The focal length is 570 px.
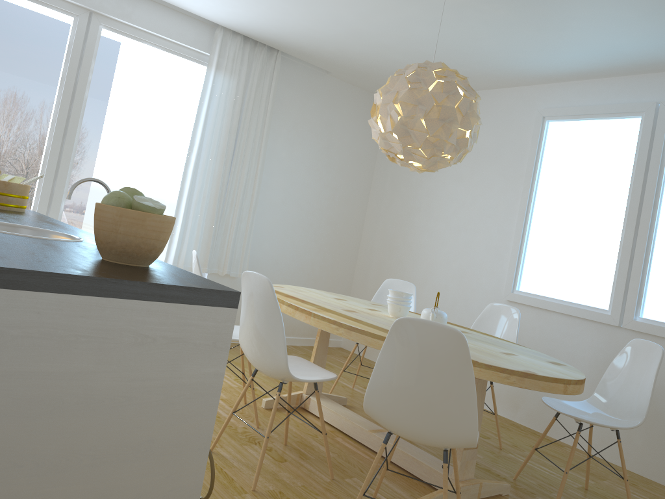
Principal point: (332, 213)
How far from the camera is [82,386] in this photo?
3.80ft

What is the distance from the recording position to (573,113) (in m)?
4.46

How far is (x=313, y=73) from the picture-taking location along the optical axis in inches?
220

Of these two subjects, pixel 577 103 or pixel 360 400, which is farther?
pixel 577 103

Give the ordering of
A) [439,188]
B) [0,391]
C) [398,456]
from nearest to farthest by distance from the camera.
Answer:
1. [0,391]
2. [398,456]
3. [439,188]

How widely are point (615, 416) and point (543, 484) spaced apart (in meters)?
0.56

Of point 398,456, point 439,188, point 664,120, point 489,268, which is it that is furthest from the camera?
point 439,188

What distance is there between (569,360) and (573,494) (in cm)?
123

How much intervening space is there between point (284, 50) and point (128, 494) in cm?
448

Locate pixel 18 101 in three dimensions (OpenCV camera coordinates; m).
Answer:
(-2.26, -0.80, 4.14)

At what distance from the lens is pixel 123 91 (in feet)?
15.1

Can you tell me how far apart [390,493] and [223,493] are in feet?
2.64

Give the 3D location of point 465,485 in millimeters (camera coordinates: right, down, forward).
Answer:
(630, 1286, 2713)

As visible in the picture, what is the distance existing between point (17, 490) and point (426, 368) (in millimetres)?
1306

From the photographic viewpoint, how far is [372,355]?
18.8 ft

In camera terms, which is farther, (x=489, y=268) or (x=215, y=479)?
(x=489, y=268)

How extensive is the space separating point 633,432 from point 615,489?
1.87 ft

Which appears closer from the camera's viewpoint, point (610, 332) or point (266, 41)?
point (610, 332)

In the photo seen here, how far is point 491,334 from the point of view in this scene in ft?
12.8

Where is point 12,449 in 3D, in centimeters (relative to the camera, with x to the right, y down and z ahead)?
(-61, 45, 109)

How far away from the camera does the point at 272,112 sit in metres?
5.27

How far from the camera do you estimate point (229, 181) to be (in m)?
5.04

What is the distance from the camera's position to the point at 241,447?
2888 mm
